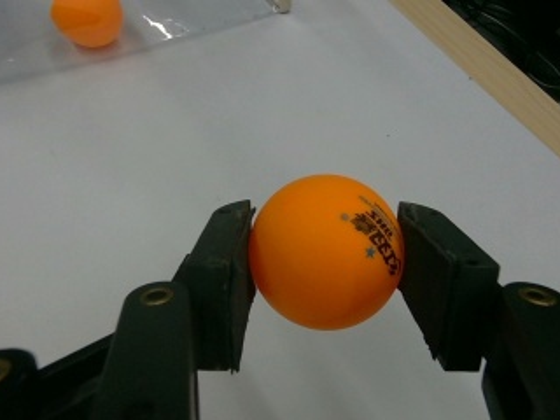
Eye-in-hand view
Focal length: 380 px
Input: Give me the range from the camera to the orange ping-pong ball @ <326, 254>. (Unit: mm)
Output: In this image, the depth of the orange ping-pong ball @ <326, 254> is roughly 81 mm.
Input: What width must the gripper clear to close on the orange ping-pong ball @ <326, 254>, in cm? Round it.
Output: The orange ping-pong ball @ <326, 254> measures 4 cm across.
